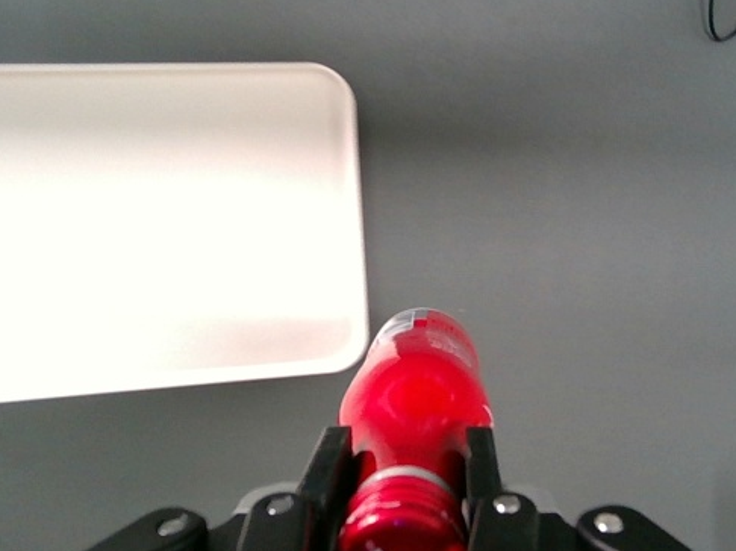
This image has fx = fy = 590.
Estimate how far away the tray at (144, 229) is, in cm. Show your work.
Actual size ≈ 26.7 cm
Edge pixels: (155, 66), (156, 388)
Size in the image = √((156 − 155)² + (388 − 66)²) = 322 px
Depth = focal length × actual size / size in the image = 590 × 26.7 / 322 = 48.9 cm
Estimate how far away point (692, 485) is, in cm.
59.8
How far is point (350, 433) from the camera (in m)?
0.152
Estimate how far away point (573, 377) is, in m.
0.561
